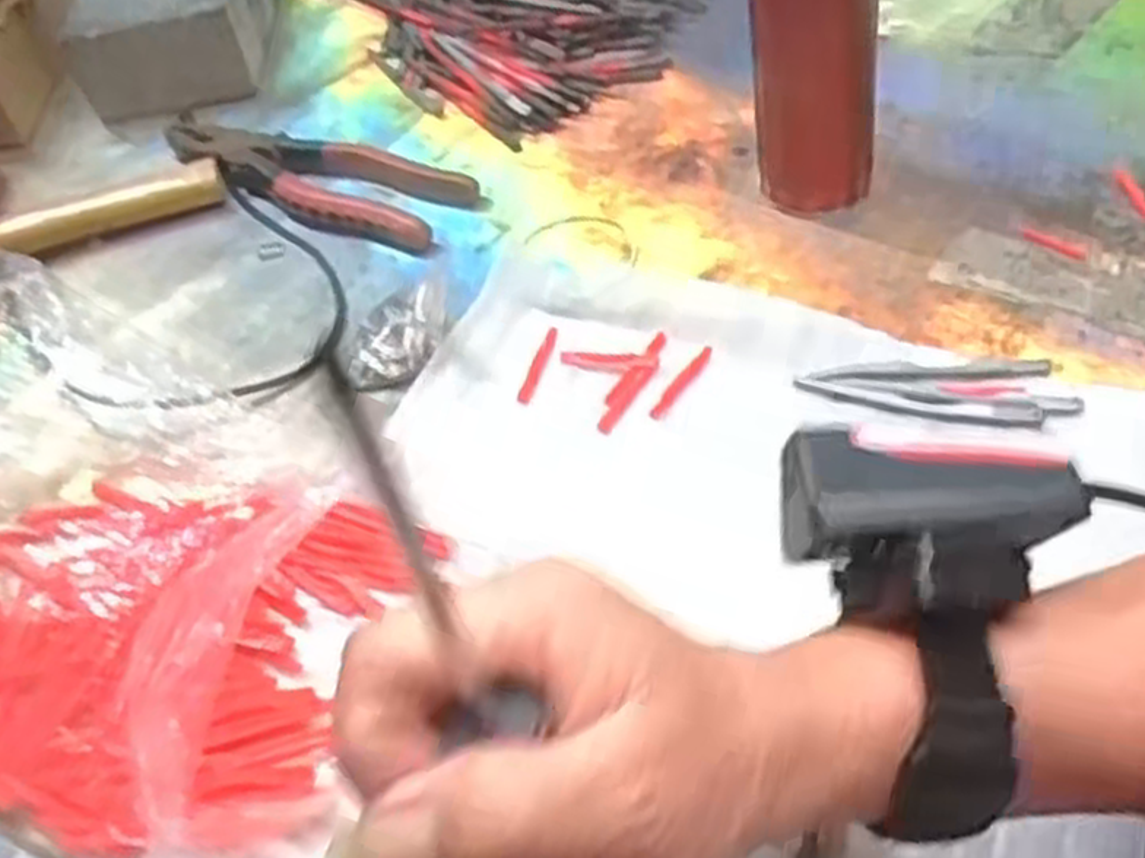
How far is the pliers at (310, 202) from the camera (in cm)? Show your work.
Edges: (168, 126), (477, 209)
Actual span across the line of sight ≈ 17.7 cm
Span in pixels = √((477 - 168)² + (209 - 126)²) = 320 px
Focal length ≈ 1160 px
Distance from the camera = focal length · actual span / span in pixels = 1160 · 17.7 / 320 = 64.2 cm
